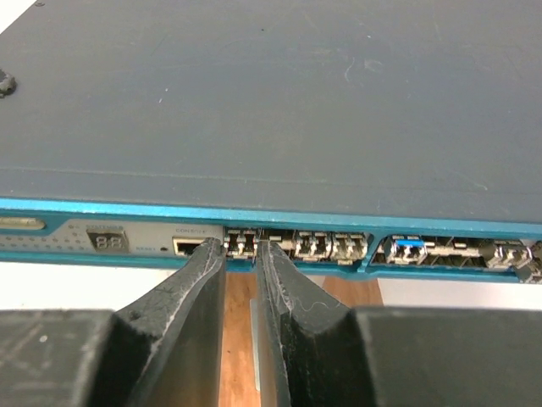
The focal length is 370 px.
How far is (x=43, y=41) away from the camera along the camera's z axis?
22.3 cm

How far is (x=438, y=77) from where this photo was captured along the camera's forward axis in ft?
0.766

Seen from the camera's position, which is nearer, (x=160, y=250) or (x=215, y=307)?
(x=215, y=307)

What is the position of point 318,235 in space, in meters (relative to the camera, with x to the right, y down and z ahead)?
(0.019, 0.013, 0.152)

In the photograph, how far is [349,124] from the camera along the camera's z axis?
0.627 ft

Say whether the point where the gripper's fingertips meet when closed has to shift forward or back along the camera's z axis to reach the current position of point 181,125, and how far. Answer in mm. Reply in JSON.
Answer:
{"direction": "forward", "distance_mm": 29}

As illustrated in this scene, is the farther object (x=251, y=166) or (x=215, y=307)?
(x=251, y=166)

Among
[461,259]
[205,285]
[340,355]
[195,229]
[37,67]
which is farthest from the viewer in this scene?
[37,67]

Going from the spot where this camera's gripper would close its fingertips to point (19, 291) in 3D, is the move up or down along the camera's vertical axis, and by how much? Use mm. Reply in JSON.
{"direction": "down", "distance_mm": 89}

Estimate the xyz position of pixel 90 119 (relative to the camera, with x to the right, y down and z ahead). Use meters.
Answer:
(-0.089, -0.041, 0.174)

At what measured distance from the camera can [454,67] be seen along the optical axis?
0.245m

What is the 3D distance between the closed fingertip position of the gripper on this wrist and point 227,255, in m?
0.009

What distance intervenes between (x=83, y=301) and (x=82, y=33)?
12.58 inches

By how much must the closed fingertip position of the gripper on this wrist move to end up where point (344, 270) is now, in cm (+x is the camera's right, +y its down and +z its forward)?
(4.6, 1.3, 2.4)

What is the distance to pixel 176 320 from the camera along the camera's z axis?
6.9 cm

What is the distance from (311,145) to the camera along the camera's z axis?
17.6 centimetres

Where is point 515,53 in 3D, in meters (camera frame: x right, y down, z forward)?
(0.171, -0.105, 0.267)

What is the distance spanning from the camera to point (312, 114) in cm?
19.4

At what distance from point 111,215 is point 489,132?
0.189 meters

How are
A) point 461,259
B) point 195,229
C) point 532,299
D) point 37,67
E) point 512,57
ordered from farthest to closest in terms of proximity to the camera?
point 532,299 → point 512,57 → point 37,67 → point 461,259 → point 195,229

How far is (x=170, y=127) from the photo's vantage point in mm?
175

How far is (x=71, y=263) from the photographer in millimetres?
166

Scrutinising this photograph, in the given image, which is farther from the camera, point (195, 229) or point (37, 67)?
point (37, 67)

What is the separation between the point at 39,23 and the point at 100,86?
100 millimetres

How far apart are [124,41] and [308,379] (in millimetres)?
245

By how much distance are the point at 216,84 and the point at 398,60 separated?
124 millimetres

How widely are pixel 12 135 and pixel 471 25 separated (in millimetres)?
328
